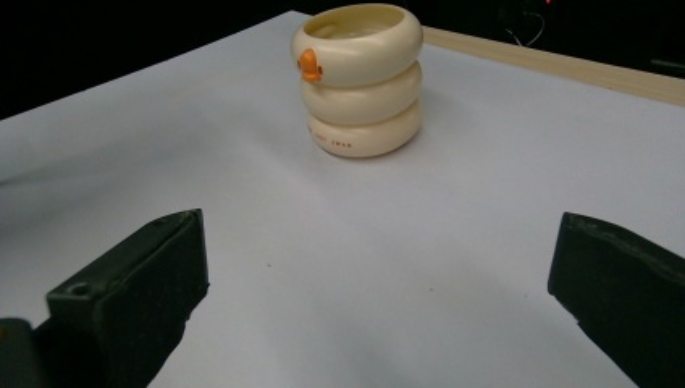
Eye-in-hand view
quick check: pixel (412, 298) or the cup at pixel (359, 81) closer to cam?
Should be pixel (412, 298).
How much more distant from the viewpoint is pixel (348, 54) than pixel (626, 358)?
0.168 m, approximately.
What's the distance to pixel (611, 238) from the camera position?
It's about 0.073 m away.
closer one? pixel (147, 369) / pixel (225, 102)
pixel (147, 369)
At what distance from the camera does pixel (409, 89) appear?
Estimated at 0.270 m.
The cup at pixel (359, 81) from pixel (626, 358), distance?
About 0.216 m, straight-line.
